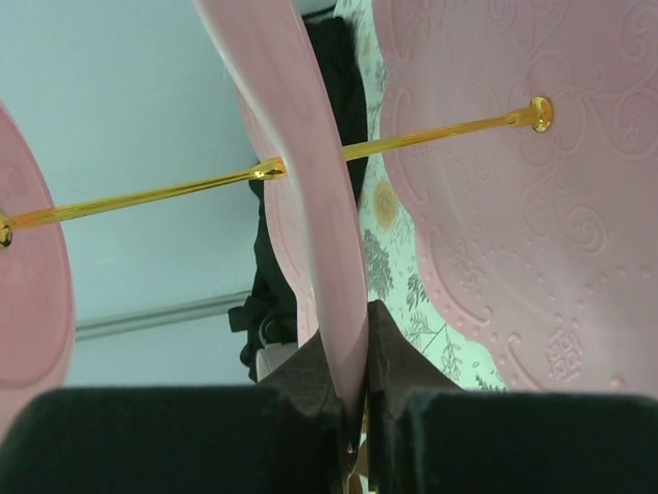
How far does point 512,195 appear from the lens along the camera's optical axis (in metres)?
0.22

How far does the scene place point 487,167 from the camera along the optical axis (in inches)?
9.15

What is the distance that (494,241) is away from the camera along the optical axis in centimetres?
23.5

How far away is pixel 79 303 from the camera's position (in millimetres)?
788

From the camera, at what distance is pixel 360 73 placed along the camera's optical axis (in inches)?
14.47

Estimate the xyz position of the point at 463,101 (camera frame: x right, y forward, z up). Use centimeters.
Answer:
(7.3, 23.9, 7.8)

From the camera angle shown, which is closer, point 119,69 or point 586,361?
point 586,361

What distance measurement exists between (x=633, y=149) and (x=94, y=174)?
1.773 feet

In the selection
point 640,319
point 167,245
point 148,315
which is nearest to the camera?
point 640,319

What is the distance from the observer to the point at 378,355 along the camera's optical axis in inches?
3.66

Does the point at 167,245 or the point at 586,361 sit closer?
the point at 586,361

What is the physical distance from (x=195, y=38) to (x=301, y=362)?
414 mm

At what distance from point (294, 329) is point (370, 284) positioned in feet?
0.75

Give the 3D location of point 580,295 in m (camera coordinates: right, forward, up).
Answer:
(0.110, 0.188, -0.021)

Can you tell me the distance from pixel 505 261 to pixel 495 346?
47mm

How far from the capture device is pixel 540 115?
0.636 ft

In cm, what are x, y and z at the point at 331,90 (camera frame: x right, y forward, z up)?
(0.2, 36.1, 12.4)

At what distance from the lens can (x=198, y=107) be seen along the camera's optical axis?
0.50 meters

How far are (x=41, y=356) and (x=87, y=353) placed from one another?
798 mm

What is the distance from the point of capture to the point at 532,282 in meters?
0.21

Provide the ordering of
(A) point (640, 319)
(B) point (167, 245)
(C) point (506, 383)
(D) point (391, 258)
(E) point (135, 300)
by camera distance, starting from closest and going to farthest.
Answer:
(A) point (640, 319) < (C) point (506, 383) < (D) point (391, 258) < (B) point (167, 245) < (E) point (135, 300)

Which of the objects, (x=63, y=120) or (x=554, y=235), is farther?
(x=63, y=120)

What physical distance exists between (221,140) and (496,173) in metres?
0.40
